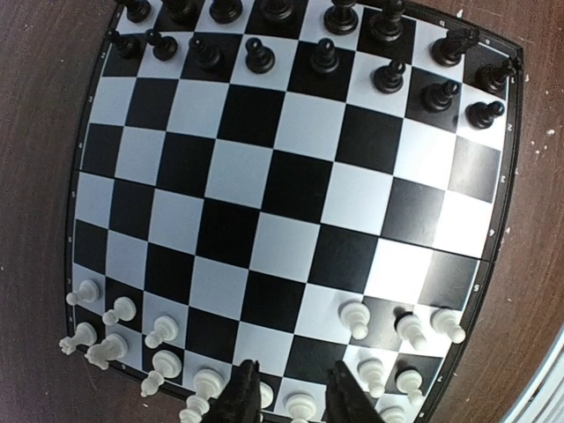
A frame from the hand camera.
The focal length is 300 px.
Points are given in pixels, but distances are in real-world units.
line length point (72, 115) to point (168, 25): 4.1 inches
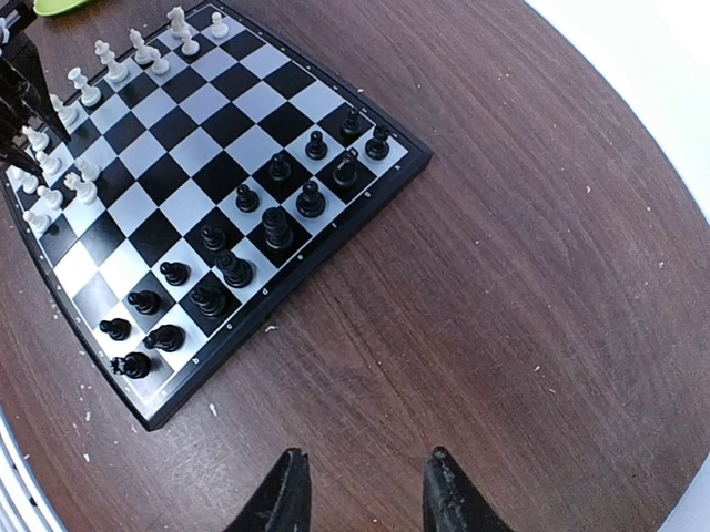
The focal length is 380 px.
line length point (280, 471) to point (296, 339): 6.6 inches
